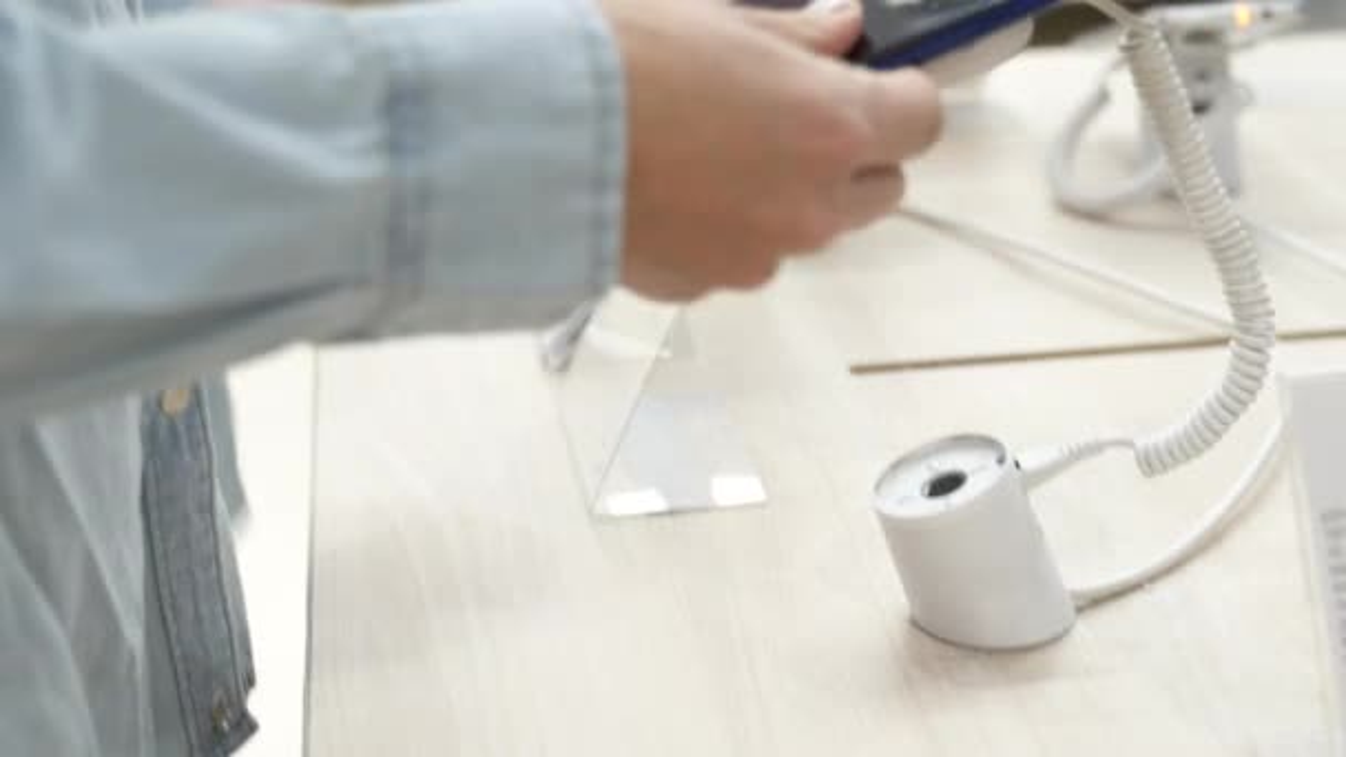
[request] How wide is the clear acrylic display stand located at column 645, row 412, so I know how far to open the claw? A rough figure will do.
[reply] 3 inches
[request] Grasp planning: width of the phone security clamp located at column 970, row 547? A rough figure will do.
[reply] 2 inches
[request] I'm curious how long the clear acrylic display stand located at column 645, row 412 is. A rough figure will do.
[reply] 4 inches
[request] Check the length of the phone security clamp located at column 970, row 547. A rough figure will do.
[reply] 3 inches
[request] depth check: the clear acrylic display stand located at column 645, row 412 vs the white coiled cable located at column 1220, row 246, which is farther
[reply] the clear acrylic display stand
